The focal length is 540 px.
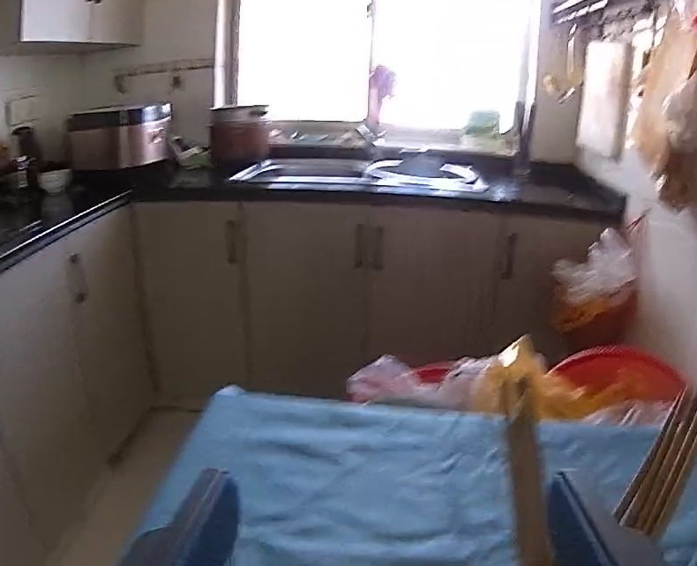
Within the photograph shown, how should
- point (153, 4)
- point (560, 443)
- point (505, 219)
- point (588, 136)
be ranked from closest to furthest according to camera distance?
point (560, 443) → point (505, 219) → point (588, 136) → point (153, 4)

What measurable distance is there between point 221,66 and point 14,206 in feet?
3.124

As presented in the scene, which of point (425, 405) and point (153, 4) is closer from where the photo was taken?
point (425, 405)

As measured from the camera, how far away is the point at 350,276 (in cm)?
156.6

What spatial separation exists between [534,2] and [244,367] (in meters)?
1.637

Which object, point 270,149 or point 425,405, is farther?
point 270,149

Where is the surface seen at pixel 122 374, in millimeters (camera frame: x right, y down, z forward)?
(-707, 268, 1568)

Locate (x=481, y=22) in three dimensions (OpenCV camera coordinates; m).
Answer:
(0.474, -0.991, 1.831)

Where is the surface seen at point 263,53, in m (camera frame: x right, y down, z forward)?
(-0.346, -0.909, 1.995)

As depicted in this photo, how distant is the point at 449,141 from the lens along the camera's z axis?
6.568ft

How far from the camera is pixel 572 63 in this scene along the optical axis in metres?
1.629

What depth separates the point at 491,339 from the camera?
5.166 ft

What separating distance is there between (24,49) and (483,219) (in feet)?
5.042

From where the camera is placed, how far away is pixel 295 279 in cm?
159.1

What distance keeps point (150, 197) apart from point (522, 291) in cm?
113.4

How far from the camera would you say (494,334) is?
5.146 feet

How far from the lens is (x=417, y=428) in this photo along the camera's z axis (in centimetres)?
59.4

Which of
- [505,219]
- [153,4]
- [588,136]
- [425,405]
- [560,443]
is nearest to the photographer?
[560,443]

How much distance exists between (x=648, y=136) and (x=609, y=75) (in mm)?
532

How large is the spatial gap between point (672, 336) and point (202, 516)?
119.2 centimetres

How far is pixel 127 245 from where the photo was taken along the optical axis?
1562 millimetres

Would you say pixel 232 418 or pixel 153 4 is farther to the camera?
pixel 153 4

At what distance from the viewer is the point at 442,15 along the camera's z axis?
6.060 ft
